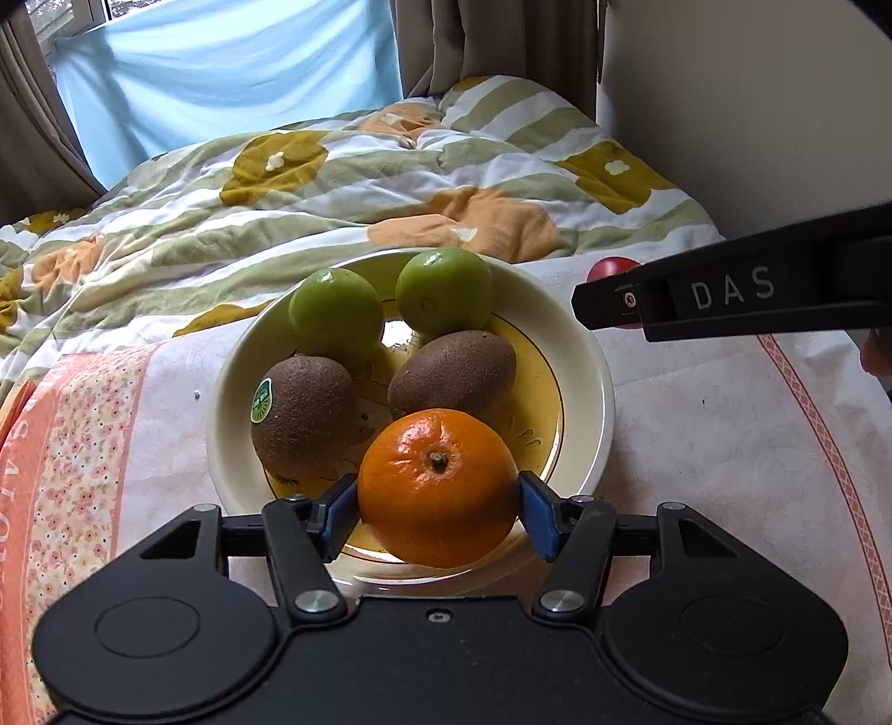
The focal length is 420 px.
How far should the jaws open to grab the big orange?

To grasp the big orange, the gripper must open about 5.1 cm.

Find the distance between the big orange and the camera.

In this image, the depth of the big orange is roughly 12.2 cm.

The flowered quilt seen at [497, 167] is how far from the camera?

Along the camera's viewing axis, the flowered quilt is 66.6 cm out.

